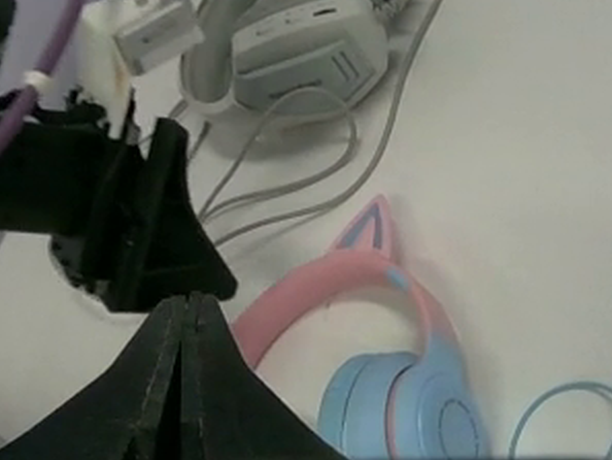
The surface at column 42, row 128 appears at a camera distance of 36 cm.
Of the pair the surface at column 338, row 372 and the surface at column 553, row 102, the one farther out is the surface at column 553, row 102.
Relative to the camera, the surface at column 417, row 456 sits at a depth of 36 cm.
